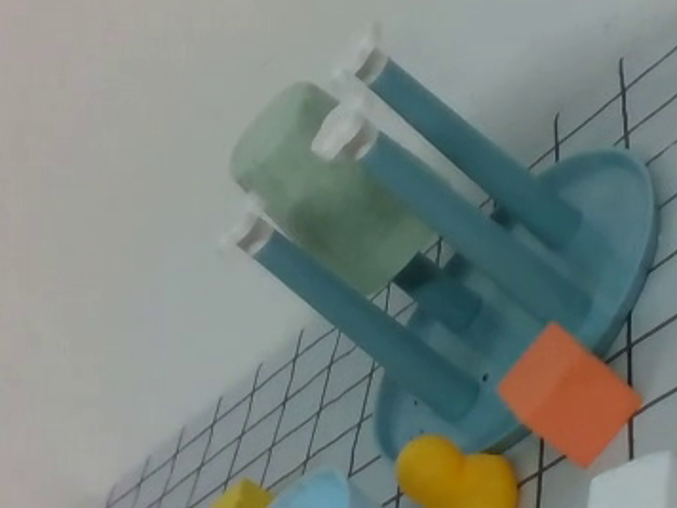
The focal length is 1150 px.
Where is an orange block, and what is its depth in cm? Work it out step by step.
Location: (560, 387)
Endpoints: (522, 358), (613, 435)
Size in pixels = √((613 − 522)² + (435 − 358)²) = 119 px
Real size ≈ 4.2 cm
Depth = focal length × real size ÷ size in pixels = 1150 × 4.2 ÷ 119 = 40.6 cm
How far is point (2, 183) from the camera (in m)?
0.65
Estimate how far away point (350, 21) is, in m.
0.56
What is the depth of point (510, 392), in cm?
39.8
